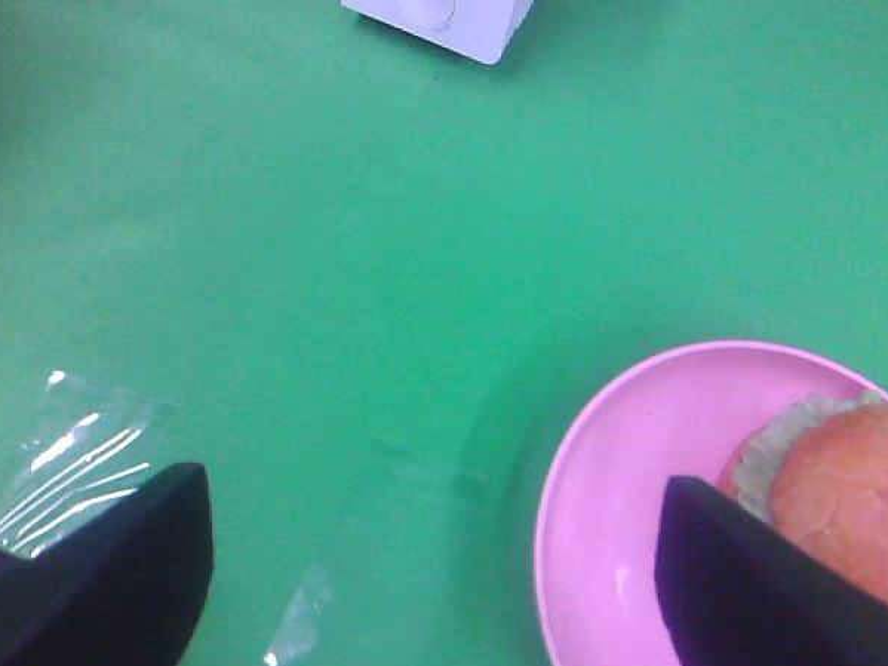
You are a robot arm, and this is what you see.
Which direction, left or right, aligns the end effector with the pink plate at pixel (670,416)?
Right.

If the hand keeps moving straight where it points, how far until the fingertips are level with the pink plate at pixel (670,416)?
0.212 m.

